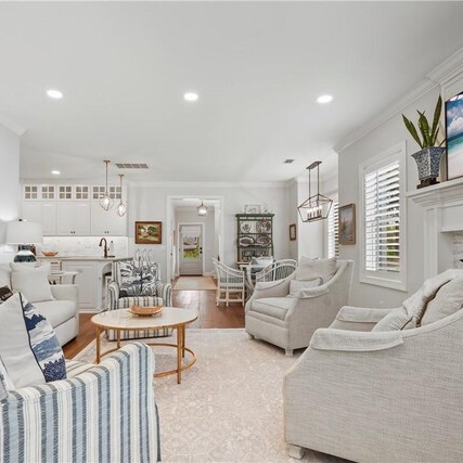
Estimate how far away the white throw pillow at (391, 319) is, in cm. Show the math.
Endpoints: (372, 328), (417, 324)
Physical size: about 21.5 cm
Size in the image = sqrt((417 - 372)^2 + (328 - 324)^2) = 45 px
Focal length: about 320 px
Distance = focal length * physical size / size in the image = 320 * 21.5 / 45 = 152.9 cm
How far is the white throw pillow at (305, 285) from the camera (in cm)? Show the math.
Endpoints: (289, 286), (320, 284)
Physical size: about 35.8 cm
Size in the image = sqrt((320 - 289)^2 + (286 - 284)^2) = 31 px
Distance = focal length * physical size / size in the image = 320 * 35.8 / 31 = 369.5 cm
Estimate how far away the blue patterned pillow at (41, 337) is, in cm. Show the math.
Endpoints: (20, 293), (57, 380)
Physical size: about 35.8 cm
Size in the image = sqrt((57 - 20)^2 + (380 - 293)^2) = 95 px
Distance = focal length * physical size / size in the image = 320 * 35.8 / 95 = 120.6 cm
